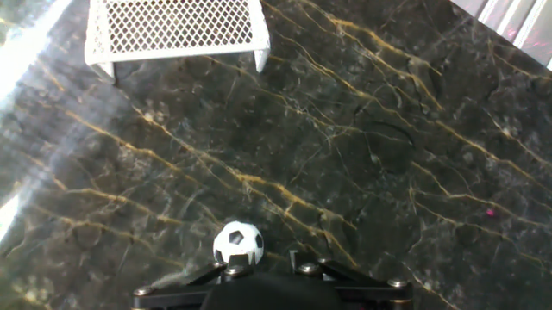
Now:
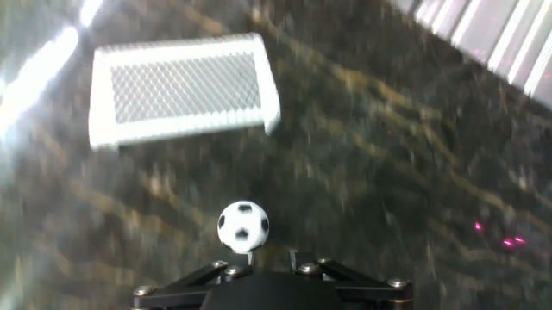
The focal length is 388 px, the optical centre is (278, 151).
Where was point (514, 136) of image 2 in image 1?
[500, 87]
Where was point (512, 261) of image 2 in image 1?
[493, 206]
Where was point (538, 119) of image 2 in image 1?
[525, 71]
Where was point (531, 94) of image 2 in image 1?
[520, 47]
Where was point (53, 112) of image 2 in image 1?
[52, 44]
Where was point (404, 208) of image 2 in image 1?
[390, 151]
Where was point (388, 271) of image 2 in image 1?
[371, 210]
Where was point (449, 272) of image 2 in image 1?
[431, 214]
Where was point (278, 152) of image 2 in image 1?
[268, 92]
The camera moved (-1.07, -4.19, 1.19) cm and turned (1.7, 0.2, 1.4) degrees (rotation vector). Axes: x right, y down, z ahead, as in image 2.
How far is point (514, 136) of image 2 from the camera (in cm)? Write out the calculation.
In image 1: (500, 87)
Lens distortion: small
Corrected for the turn = (500, 87) rotated by (-1.7, -0.2, -1.4) degrees = (496, 94)
Disparity in y = 94 - 136 = -42 px
Pixels from centre = 94 - 151 = -57 px
Depth = (focal length · move down - pixels from centre · move ahead) / disparity = (388 · (-4.19) - (-57) · 1.19) / (-42) = (-1625.72 - (-67.83)) / (-42) = -1557.89 / (-42) = 37.1 cm
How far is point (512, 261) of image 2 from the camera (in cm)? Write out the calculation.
In image 1: (493, 206)
Lens distortion: small
Corrected for the turn = (493, 206) rotated by (-1.7, -0.2, -1.4) degrees = (494, 212)
Disparity in y = 212 - 261 = -49 px
Pixels from centre = 212 - 151 = 61 px
Depth = (focal length · move down - pixels from centre · move ahead) / disparity = (388 · (-4.19) - 61 · 1.19) / (-49) = (-1625.72 - 72.59) / (-49) = -1698.31 / (-49) = 34.7 cm
